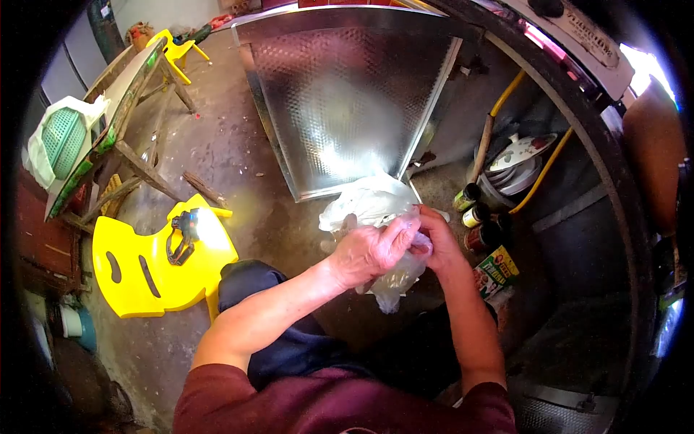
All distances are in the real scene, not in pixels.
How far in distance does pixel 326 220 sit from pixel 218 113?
108.5cm

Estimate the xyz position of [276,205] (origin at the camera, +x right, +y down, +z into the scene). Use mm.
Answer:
(-309, -40, 833)

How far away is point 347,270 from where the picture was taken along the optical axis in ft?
0.98

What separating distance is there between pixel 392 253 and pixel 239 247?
2.304 ft

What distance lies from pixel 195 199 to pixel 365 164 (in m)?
0.55

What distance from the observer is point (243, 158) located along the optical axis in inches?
35.30

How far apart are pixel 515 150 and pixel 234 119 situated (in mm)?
1252

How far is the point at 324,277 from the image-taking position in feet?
0.97

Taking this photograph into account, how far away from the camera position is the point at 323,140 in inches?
25.92

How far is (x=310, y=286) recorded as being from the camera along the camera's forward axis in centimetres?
29.0

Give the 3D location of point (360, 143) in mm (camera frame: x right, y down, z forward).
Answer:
(16, -230, 683)

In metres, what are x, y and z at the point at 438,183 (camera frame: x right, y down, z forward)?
(0.305, -0.116, 0.770)

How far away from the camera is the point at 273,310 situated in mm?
265

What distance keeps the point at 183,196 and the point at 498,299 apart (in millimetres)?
1312

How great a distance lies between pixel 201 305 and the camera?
25.02 inches

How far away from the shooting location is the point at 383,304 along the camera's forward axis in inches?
15.31

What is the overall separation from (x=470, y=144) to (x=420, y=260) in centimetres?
60.4

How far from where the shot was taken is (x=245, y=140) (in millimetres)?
932
